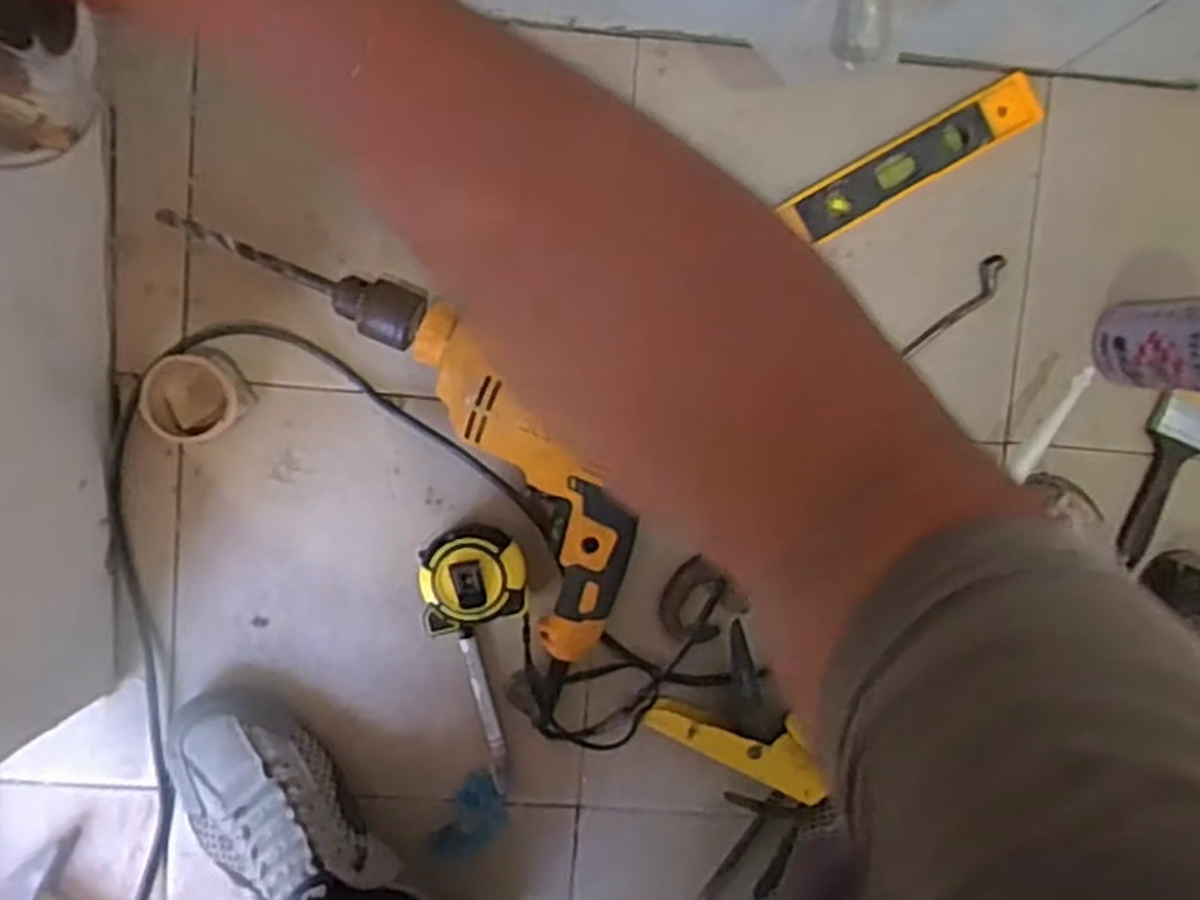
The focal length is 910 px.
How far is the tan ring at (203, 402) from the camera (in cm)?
61.4
